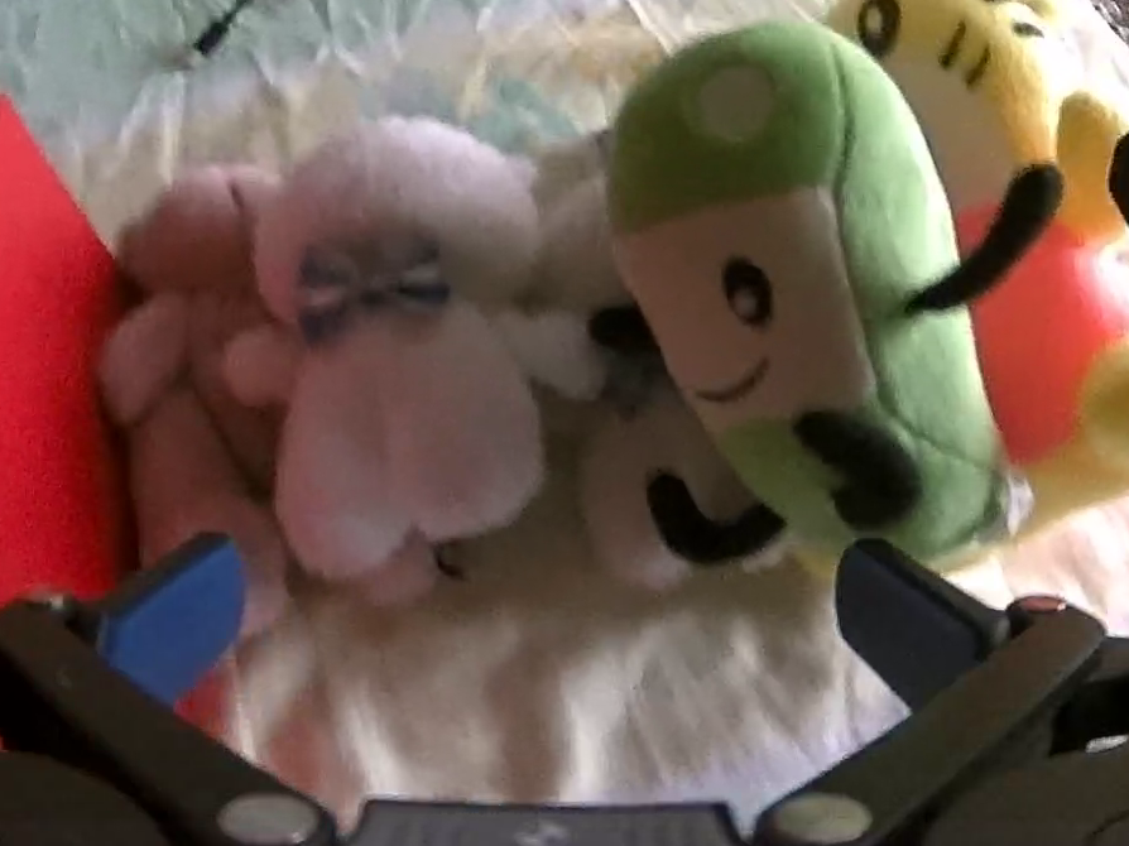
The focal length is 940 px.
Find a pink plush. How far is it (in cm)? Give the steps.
Location: (395, 244)
Opposite edges: (379, 121), (389, 600)
Size in the image = sqrt((389 - 379)^2 + (600 - 121)^2) = 479 px
True size: about 13.0 cm
Depth = focal length * true size / size in the image = 940 * 13.0 / 479 = 25.5 cm
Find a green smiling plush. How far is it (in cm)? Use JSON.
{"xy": [782, 232], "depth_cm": 17.4}
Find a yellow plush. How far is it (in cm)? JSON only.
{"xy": [1098, 403], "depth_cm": 18.6}
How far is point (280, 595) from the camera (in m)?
0.239
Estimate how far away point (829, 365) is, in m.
0.177
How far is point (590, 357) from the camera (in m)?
0.244
